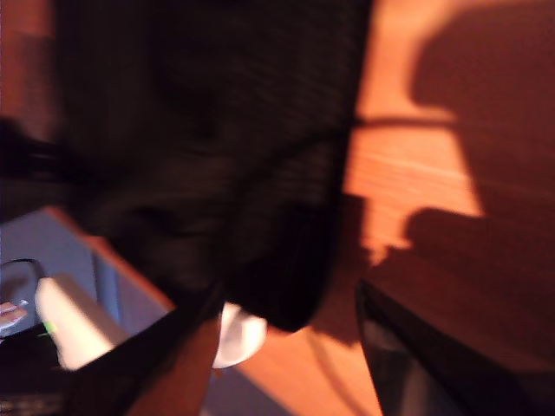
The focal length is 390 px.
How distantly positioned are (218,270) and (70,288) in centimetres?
30.6

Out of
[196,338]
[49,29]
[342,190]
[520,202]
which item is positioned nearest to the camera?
[196,338]

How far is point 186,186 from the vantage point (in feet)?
0.708

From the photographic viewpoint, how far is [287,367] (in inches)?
7.89

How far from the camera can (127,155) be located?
25.8 cm

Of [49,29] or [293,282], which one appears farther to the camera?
[49,29]

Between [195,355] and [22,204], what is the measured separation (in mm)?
218

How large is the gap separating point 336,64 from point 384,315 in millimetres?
91

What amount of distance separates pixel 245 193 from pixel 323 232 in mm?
46

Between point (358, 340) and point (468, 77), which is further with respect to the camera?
point (358, 340)

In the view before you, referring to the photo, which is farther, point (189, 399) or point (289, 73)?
point (289, 73)

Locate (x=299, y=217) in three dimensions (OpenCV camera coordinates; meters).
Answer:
(0.007, 0.004, 0.166)

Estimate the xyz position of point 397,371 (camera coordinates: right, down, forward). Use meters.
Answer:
(0.024, 0.034, 0.083)

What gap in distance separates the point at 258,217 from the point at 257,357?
0.278 ft

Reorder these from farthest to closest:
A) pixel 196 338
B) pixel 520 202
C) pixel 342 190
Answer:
pixel 342 190 → pixel 520 202 → pixel 196 338

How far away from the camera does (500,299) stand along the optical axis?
122 mm

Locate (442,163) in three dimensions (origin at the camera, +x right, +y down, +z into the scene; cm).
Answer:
(5.2, -1.4, 12.8)

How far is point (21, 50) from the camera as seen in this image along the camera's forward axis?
0.427m

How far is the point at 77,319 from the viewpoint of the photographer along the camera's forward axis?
1.289 feet

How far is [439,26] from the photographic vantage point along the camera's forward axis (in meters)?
0.122

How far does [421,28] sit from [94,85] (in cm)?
23.4

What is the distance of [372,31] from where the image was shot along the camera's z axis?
0.137 metres

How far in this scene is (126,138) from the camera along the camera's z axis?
25.7 centimetres
